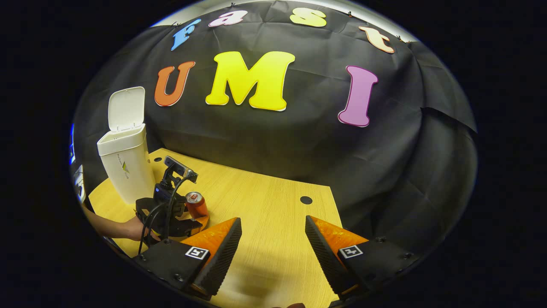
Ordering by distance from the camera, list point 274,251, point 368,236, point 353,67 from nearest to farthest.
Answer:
point 274,251 < point 353,67 < point 368,236

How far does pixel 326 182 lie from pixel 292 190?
0.617 feet

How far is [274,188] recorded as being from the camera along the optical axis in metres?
0.589

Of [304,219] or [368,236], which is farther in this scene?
[368,236]

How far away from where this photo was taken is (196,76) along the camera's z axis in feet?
1.452

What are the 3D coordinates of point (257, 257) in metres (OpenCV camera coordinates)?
(-0.045, 0.304, 0.274)

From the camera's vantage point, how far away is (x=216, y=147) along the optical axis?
602 millimetres

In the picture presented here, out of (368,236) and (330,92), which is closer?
(330,92)

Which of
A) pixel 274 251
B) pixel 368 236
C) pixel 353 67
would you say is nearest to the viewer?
pixel 274 251

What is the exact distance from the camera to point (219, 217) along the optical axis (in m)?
0.383

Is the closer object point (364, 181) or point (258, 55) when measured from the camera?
point (258, 55)

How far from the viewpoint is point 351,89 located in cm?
40.3

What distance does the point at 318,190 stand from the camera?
0.621m

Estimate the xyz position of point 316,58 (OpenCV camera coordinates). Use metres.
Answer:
(0.162, -0.440, 0.373)

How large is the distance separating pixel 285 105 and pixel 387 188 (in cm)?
76.2

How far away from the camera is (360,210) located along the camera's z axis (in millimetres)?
684

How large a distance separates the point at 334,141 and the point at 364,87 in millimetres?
304

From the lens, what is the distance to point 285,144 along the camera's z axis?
553mm

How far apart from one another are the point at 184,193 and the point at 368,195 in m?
0.915

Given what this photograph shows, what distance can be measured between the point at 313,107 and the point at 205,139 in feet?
1.648

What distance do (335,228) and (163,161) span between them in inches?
32.75

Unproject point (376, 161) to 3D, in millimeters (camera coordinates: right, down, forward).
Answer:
(491, 15, 523)

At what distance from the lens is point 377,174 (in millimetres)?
552
